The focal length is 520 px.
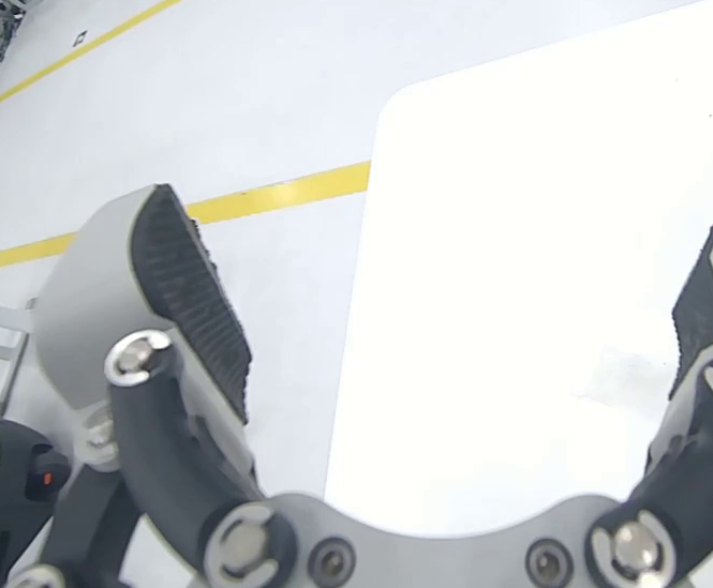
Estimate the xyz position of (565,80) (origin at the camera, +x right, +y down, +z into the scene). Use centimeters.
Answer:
(22.5, -22.9, 50.5)

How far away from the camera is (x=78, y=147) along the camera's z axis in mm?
2775

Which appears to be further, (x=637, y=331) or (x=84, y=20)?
(x=84, y=20)

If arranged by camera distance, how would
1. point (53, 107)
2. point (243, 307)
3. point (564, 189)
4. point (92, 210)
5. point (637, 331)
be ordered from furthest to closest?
point (53, 107) > point (92, 210) > point (243, 307) > point (564, 189) > point (637, 331)

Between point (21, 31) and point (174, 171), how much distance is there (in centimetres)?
341.1

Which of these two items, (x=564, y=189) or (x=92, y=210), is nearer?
(x=564, y=189)

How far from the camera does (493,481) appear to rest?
1.499ft

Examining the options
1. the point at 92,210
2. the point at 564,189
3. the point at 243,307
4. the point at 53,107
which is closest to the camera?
the point at 564,189

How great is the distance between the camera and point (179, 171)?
6.982ft

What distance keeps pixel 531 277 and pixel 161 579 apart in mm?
1434

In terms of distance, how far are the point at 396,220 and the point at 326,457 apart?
0.873 metres

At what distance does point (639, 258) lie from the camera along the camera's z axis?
1.376 feet

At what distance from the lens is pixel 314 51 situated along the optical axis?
1.853 metres

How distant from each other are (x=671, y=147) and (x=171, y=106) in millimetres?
2350

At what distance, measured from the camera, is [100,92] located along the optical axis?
2.866m

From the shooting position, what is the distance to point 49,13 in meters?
4.028

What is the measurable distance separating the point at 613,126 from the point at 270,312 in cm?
125.1

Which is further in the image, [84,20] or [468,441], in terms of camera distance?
[84,20]

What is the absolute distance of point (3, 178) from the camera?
10.661 feet

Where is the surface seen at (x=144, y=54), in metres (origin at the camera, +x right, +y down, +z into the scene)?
(-1.126, -1.253, 2.708)

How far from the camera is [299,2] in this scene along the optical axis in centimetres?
201.6

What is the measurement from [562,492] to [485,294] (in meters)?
0.185

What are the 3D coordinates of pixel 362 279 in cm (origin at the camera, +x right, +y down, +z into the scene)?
(0.8, -1.7, 60.3)
